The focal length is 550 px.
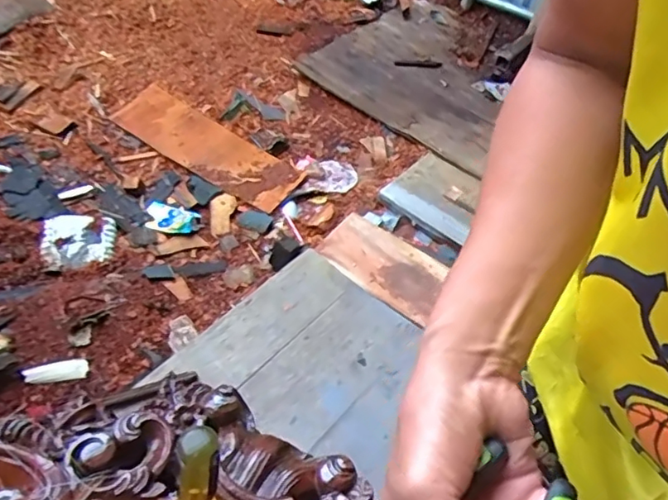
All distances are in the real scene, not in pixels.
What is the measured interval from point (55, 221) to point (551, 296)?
146.1 centimetres

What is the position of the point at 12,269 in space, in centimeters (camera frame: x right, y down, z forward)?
(-80.7, 5.0, 139.1)

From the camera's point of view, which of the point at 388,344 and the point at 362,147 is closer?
the point at 388,344

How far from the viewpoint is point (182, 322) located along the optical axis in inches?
52.60

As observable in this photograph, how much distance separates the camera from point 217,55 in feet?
6.630

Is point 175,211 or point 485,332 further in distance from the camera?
point 175,211

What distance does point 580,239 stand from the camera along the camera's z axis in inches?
12.59

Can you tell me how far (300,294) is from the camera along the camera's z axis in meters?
1.373

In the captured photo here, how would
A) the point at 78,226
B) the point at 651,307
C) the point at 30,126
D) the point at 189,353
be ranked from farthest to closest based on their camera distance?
the point at 30,126
the point at 78,226
the point at 189,353
the point at 651,307

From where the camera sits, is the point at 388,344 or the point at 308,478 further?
the point at 388,344

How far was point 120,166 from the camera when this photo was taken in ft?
5.568

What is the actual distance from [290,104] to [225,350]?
1.000 meters

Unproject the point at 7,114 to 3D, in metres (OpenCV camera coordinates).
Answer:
(-1.011, -0.421, 1.722)

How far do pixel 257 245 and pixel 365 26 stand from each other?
47.11 inches

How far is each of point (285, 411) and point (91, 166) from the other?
3.305ft

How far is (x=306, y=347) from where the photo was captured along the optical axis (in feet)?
4.171

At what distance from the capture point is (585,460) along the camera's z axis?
407 mm

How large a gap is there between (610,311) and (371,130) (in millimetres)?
1658

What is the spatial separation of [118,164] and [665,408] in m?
1.696

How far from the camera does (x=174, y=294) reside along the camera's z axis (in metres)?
1.399

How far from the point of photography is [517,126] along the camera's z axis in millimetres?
335

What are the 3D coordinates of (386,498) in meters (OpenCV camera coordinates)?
(0.028, 0.132, 0.294)

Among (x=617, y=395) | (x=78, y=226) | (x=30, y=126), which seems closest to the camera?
(x=617, y=395)
